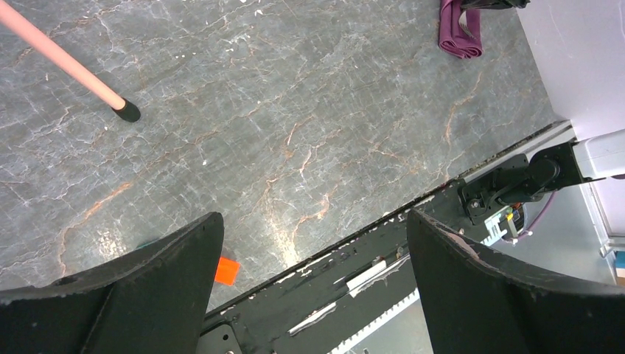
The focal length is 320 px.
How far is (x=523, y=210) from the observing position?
1.994ft

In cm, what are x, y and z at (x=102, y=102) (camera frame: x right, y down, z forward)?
(-23.1, -8.1, 34.0)

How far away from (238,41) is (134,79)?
0.135m

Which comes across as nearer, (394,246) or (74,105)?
(74,105)

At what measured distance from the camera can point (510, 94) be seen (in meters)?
0.639

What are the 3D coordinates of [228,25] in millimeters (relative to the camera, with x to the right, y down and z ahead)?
(-114, -197, 409)

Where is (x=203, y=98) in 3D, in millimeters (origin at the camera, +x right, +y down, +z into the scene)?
(-138, -96, 384)

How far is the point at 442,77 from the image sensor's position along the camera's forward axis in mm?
562

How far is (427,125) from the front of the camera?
0.532 m

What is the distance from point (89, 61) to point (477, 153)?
1.936 ft

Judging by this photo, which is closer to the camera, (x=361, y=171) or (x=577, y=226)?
(x=361, y=171)

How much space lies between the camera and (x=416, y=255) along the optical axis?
0.132 m

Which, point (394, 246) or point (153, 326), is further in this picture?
point (394, 246)

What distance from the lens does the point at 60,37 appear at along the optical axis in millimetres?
331

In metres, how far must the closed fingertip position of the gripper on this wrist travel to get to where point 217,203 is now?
0.255

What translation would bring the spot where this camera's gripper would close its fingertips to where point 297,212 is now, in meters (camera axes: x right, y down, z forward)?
(-0.024, 0.027, 0.267)

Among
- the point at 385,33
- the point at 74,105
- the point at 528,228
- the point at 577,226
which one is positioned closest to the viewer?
the point at 74,105

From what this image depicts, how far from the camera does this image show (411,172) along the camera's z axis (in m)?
0.505

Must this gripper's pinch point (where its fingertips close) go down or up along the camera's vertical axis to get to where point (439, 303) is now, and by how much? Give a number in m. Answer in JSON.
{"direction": "down", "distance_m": 0.024}

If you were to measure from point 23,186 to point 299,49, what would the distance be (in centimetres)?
35.1

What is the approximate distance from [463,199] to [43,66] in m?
0.588

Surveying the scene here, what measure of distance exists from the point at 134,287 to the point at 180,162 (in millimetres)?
313

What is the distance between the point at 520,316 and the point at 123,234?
364 mm

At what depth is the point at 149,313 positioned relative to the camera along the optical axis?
0.084 m

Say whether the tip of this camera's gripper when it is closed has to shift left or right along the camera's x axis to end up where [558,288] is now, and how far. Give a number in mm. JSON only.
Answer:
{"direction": "right", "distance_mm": 49}

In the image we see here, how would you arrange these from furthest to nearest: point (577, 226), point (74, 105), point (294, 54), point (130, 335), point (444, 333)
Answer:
1. point (577, 226)
2. point (294, 54)
3. point (74, 105)
4. point (444, 333)
5. point (130, 335)

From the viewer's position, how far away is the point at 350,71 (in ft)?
1.573
